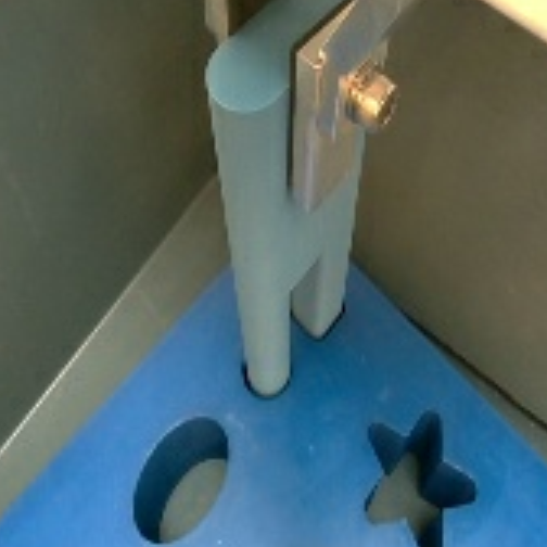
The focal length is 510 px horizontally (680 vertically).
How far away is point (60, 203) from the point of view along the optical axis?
260 mm

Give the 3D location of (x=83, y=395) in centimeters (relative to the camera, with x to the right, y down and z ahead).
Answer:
(-10.7, 5.1, 28.4)

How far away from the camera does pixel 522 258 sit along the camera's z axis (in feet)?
0.843

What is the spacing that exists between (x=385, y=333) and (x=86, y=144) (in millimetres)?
168

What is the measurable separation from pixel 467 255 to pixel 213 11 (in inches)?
7.42

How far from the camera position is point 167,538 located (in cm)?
25.2

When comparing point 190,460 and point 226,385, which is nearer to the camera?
point 226,385

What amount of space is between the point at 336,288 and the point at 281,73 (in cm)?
11.1

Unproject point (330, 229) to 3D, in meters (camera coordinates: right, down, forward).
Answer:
(0.020, -0.012, 0.180)

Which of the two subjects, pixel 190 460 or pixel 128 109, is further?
pixel 128 109

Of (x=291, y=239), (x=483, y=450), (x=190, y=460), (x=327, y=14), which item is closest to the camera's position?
(x=327, y=14)

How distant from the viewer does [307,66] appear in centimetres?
11.2

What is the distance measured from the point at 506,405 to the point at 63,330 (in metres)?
0.243

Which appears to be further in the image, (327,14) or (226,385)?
(226,385)

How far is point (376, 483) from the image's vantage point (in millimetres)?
213

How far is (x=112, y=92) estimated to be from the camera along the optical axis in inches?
10.38

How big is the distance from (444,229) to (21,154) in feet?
0.712

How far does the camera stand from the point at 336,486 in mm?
213

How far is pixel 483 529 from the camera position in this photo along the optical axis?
0.205m

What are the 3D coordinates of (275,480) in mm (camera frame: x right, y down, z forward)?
(1, 65, 215)

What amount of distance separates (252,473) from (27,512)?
0.312 ft

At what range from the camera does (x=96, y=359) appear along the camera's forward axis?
292mm

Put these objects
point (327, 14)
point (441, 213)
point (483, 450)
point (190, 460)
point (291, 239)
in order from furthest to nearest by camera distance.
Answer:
point (441, 213), point (190, 460), point (483, 450), point (291, 239), point (327, 14)
